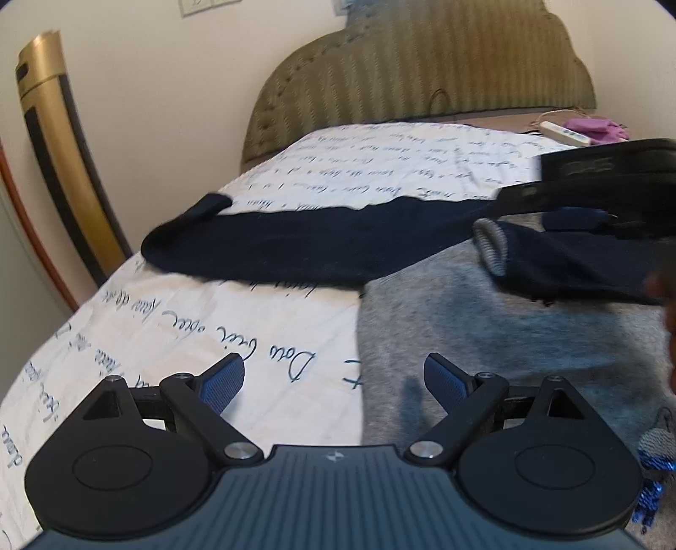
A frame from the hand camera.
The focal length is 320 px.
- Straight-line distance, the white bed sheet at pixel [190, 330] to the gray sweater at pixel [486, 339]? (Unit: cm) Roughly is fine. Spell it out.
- Twenty-two centimetres
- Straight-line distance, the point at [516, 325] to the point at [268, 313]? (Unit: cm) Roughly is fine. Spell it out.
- Eighteen centimetres
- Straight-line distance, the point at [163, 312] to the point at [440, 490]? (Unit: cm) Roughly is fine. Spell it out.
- Twenty-seven centimetres
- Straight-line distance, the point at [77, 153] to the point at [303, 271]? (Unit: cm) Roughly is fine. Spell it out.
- Sixty-five centimetres
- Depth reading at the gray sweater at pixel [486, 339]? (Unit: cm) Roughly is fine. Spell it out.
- Eighteen centimetres
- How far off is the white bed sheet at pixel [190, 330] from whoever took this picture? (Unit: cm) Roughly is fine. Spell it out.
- Twenty-three centimetres
